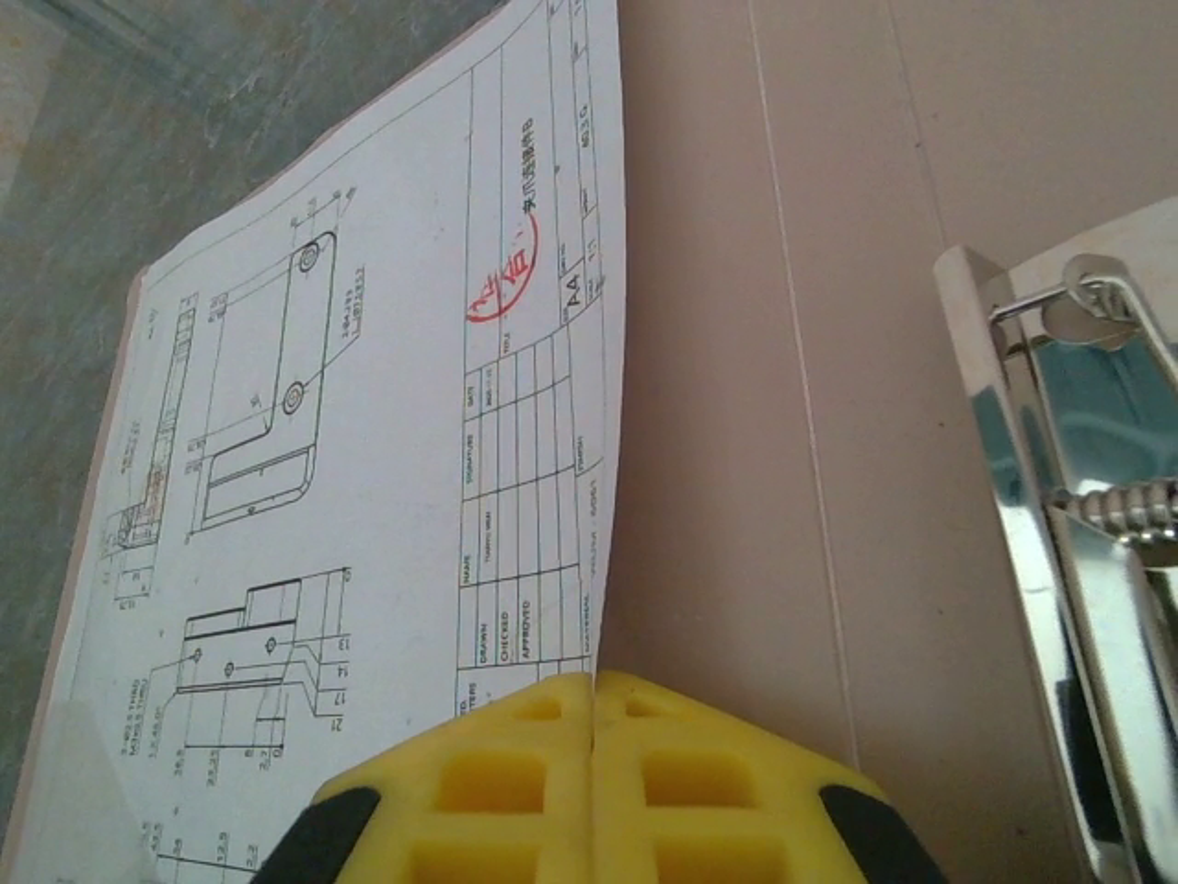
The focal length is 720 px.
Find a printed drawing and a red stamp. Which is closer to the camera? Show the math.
Printed drawing: pixel (133, 529), depth ≈ 20.5 cm
Red stamp: pixel (505, 284), depth ≈ 13.6 cm
Depths: 13.6 < 20.5
Closer: red stamp
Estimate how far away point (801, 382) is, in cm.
9.7
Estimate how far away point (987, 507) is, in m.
0.081
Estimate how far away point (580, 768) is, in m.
0.067
